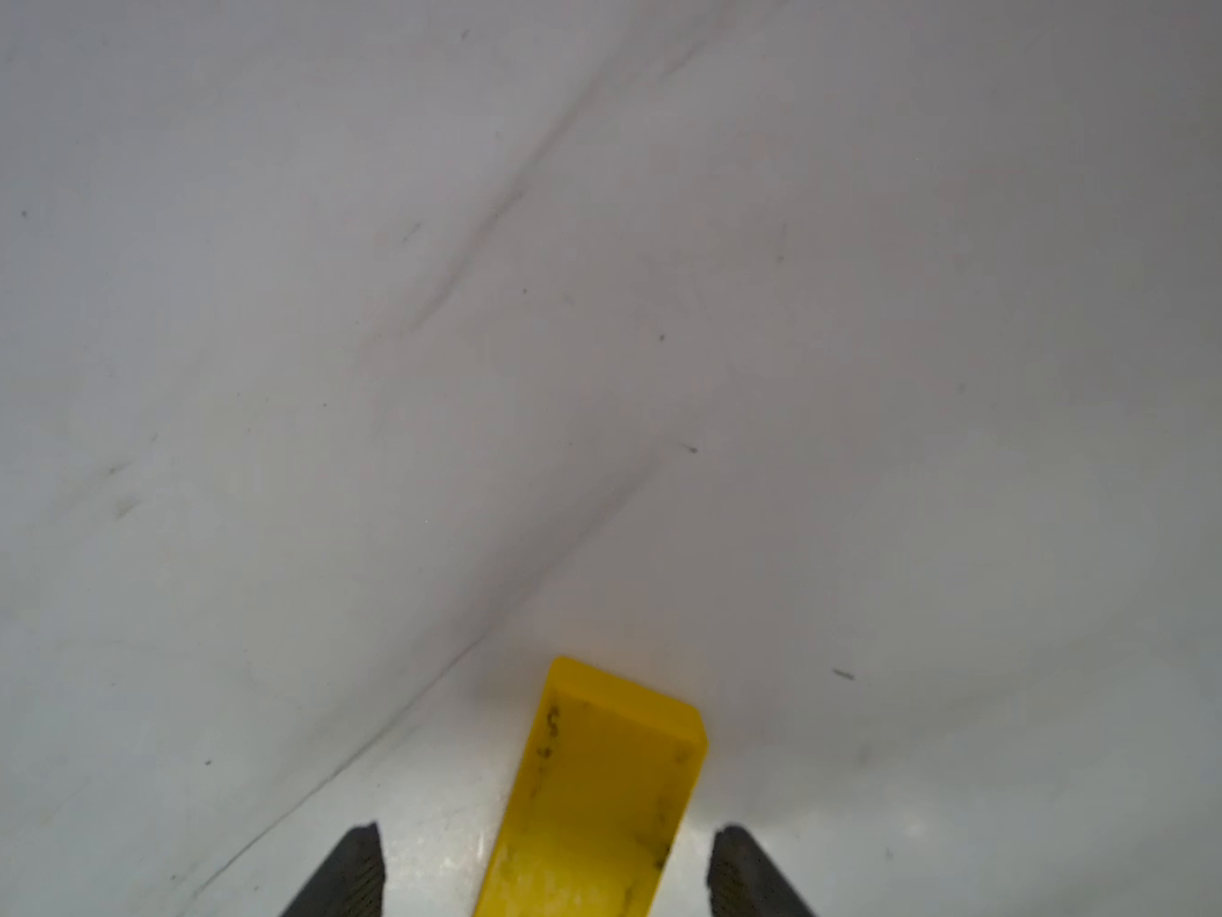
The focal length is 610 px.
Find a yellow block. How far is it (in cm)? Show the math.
Pixel: (606, 776)
Endpoints: (502, 824), (657, 880)
Span in the image = √((657 − 502)² + (880 − 824)²) = 165 px
Actual span ≈ 2.8 cm
Depth = focal length × actual span / span in the image = 610 × 2.8 / 165 = 10.4 cm
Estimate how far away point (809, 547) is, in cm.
11.0
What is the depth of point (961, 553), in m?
0.107
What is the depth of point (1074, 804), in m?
0.109
